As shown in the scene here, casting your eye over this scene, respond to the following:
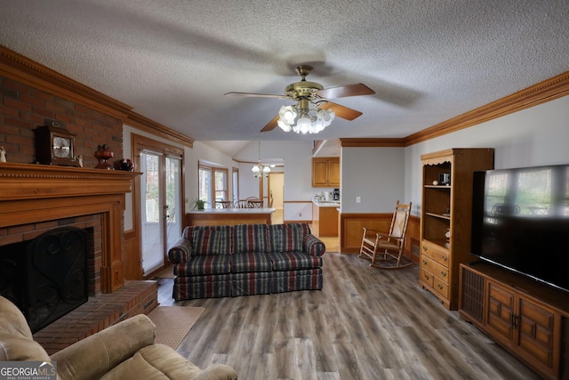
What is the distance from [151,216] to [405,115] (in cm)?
386

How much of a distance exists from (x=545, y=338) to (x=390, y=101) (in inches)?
89.5

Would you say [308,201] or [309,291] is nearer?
[309,291]

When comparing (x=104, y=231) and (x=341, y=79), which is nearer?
(x=341, y=79)

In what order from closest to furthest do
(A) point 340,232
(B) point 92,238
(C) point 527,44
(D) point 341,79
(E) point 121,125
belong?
(C) point 527,44
(D) point 341,79
(B) point 92,238
(E) point 121,125
(A) point 340,232

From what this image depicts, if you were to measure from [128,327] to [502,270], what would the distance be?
10.6 ft

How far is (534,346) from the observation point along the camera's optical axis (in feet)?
6.35

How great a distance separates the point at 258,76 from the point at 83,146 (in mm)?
1834

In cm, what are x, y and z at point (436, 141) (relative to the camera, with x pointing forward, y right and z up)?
(413, 241, 76)

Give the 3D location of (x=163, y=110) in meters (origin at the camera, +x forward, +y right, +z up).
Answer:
(3.13, -1.46, 0.95)

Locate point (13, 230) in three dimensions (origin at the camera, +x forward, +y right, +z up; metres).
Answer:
(1.80, -1.87, -0.28)

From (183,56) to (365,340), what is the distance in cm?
277

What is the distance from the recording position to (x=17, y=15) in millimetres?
1310

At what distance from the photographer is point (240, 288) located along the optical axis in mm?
3318

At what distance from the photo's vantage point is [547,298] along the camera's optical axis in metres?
1.94

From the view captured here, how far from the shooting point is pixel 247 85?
2.27 m

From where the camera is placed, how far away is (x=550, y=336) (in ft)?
5.97

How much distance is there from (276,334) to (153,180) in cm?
288

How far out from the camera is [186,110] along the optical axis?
123 inches

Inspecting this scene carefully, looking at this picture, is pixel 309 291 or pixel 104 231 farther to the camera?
pixel 309 291

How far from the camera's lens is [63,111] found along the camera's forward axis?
2.28 m

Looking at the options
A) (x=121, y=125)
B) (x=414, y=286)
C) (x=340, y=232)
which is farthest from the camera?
(x=340, y=232)

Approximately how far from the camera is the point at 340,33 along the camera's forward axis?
1.47 metres
